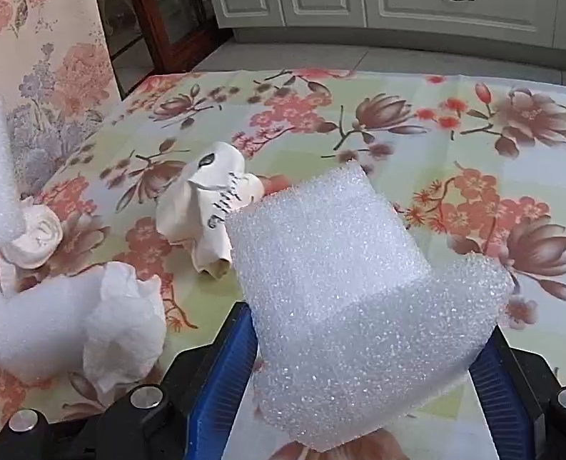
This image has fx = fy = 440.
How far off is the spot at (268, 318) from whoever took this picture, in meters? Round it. Approx. 0.11 meters
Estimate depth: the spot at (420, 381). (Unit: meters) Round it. Approx. 0.10 meters
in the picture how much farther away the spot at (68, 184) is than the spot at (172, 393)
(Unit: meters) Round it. Approx. 0.31 meters
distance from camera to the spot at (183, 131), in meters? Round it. Approx. 0.40 meters
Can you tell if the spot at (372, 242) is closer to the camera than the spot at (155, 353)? Yep
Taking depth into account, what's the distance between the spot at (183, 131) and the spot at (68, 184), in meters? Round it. Approx. 0.13 meters
